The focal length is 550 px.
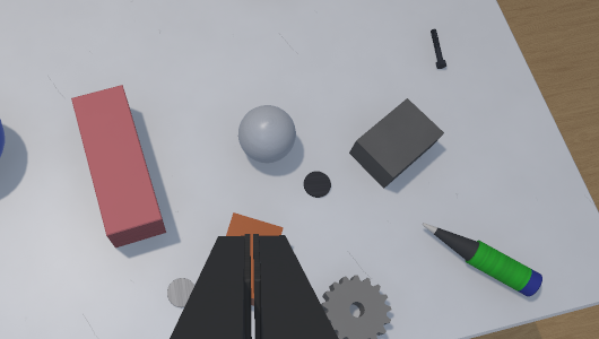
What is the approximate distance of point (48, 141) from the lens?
1.318 feet

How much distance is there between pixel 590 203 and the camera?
44.8 cm

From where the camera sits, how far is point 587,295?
41.9 cm

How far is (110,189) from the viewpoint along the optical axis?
35.9 centimetres

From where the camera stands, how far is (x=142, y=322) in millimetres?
364

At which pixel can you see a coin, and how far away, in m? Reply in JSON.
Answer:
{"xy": [180, 292], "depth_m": 0.374}

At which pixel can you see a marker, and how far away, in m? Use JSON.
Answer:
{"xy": [492, 261], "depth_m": 0.399}

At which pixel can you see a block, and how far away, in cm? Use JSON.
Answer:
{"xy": [118, 166], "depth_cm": 36.5}

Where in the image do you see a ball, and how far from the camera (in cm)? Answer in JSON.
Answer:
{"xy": [267, 133], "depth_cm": 38.5}

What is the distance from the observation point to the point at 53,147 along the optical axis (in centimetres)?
40.1

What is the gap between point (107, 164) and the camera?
0.365 meters

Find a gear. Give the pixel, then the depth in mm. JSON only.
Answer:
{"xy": [366, 306], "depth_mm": 378}

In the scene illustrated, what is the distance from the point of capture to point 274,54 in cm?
45.8
